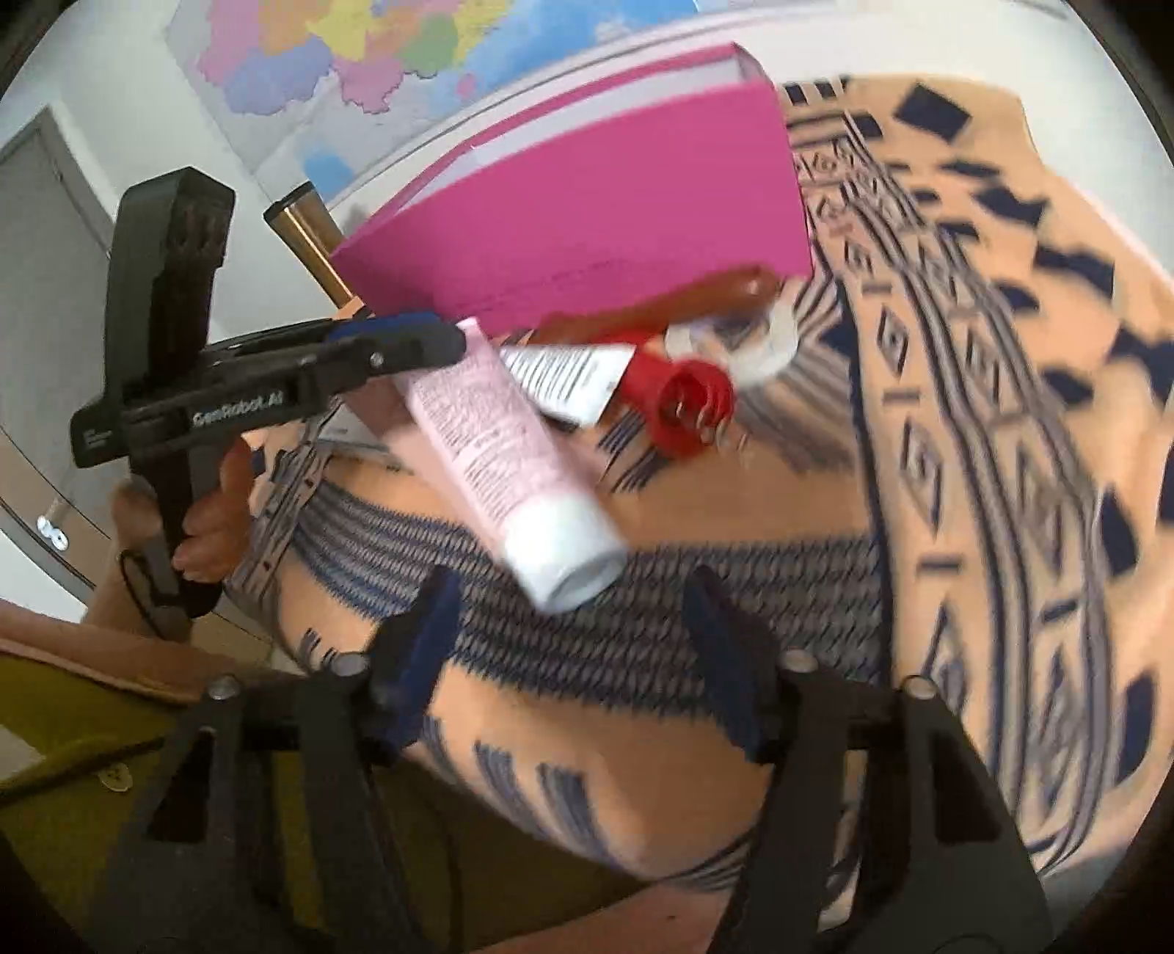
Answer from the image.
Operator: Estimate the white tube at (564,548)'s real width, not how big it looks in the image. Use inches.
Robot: Best guess: 1.4 inches.
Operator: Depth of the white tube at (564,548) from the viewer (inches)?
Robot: Roughly 5.0 inches.
